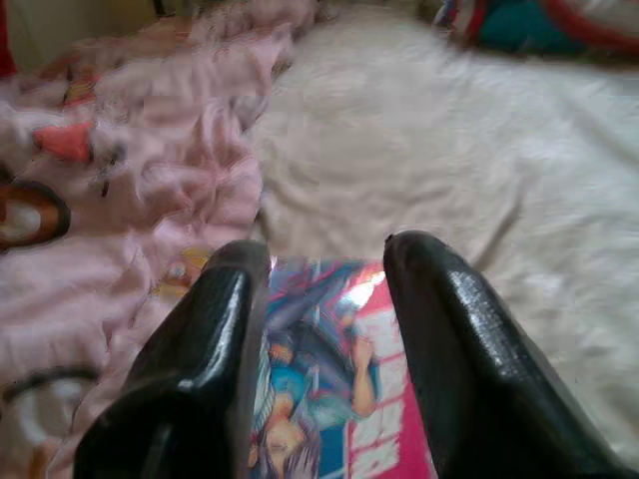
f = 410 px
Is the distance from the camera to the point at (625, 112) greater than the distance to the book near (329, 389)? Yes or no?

yes

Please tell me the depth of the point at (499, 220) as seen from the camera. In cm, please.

44.5 centimetres

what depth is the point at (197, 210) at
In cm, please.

41.4 centimetres

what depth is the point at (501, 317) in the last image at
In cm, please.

6.3 centimetres

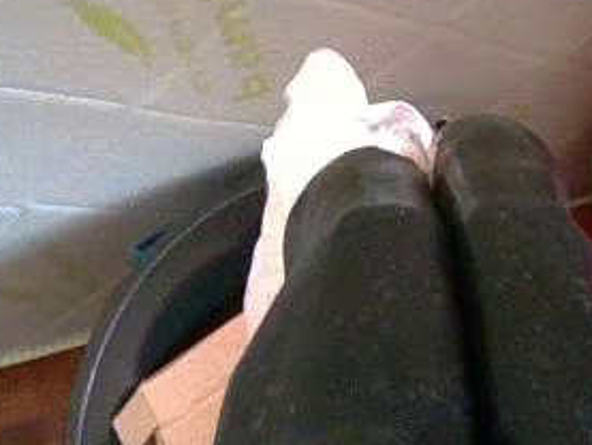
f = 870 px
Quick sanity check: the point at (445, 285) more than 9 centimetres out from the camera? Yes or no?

no

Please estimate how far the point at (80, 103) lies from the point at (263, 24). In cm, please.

9.3 centimetres

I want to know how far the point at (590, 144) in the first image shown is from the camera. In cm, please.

57.8 centimetres

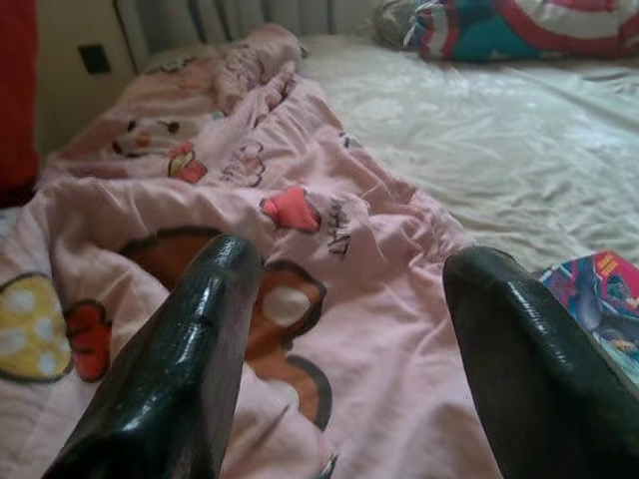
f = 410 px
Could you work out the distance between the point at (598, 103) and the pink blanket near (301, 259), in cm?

76.7 centimetres

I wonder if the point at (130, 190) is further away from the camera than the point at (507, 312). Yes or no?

yes

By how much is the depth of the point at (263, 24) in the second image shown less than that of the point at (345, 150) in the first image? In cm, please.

17.8 centimetres

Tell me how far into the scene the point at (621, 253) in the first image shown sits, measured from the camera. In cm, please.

40.3 centimetres

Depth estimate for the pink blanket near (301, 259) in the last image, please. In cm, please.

37.6 centimetres

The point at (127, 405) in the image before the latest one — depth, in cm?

51.0 centimetres

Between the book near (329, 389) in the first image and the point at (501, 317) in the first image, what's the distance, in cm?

23.4 centimetres

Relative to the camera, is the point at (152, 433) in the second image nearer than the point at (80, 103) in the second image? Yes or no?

no

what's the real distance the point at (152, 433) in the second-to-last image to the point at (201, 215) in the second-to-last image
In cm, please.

13.0 centimetres

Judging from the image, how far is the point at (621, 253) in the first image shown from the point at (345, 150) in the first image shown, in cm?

34.1 centimetres

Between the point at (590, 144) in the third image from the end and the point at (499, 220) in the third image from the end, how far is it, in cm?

26.2 centimetres

